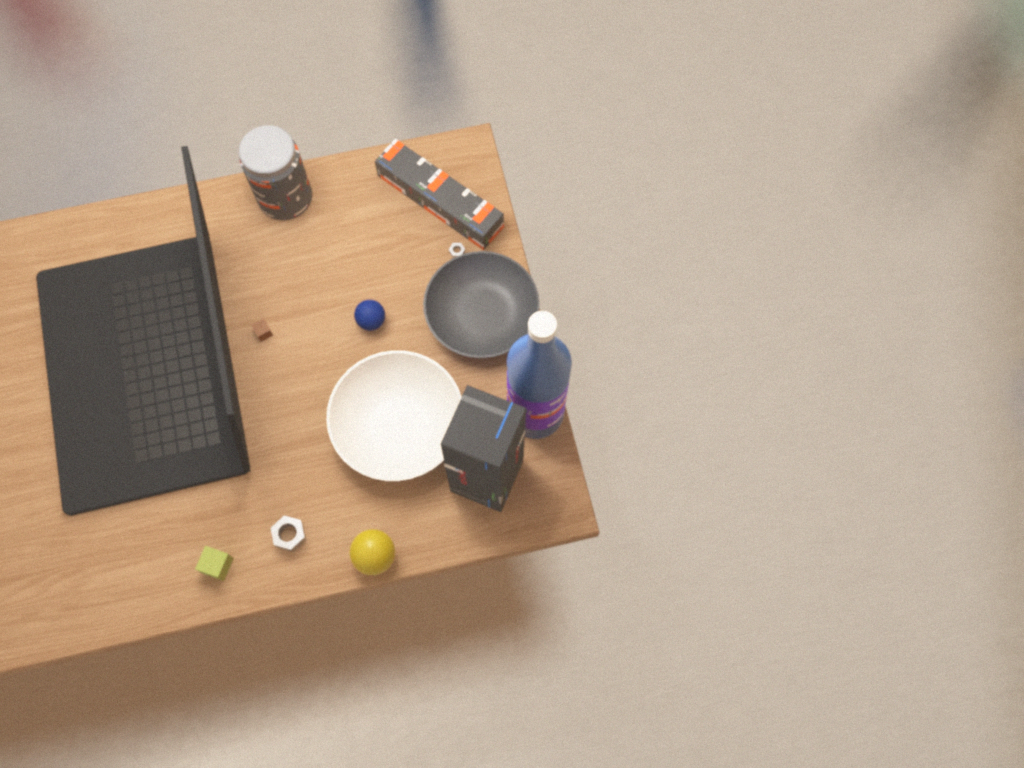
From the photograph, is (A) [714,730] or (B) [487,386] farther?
(A) [714,730]

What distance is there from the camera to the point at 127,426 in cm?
140.3

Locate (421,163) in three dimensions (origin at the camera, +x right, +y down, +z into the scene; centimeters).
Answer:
(-12.8, -31.1, 150.4)

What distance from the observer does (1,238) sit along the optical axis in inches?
59.39

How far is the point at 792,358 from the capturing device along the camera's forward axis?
2.17 meters

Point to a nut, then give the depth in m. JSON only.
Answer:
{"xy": [281, 527], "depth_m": 1.356}

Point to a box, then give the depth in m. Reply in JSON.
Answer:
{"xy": [439, 194], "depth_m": 1.487}

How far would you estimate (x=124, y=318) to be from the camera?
145.5 cm

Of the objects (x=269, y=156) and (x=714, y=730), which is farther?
(x=714, y=730)

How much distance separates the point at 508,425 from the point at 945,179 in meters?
1.55

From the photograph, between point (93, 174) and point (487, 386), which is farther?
point (93, 174)

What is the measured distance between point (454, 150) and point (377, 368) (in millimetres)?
367

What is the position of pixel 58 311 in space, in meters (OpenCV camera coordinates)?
(-0.621, -0.099, 1.458)

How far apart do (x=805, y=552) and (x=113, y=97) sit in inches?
69.74

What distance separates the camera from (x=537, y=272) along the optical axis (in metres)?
2.23

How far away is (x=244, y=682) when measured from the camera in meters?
1.95

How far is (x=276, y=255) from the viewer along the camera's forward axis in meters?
1.50

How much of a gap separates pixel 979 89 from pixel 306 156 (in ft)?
4.95

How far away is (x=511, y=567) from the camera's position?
2.02 m
